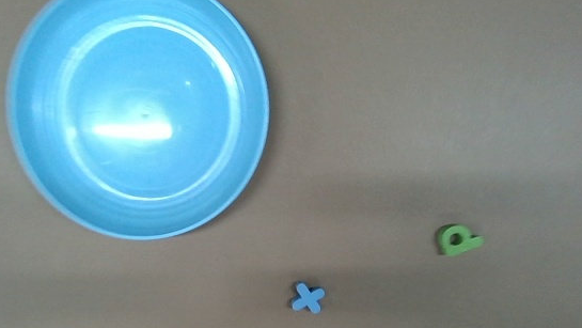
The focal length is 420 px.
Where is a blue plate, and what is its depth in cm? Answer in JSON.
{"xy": [137, 97], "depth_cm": 33.2}
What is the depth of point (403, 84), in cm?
33.3
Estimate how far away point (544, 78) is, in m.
0.331
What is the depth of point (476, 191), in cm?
34.5
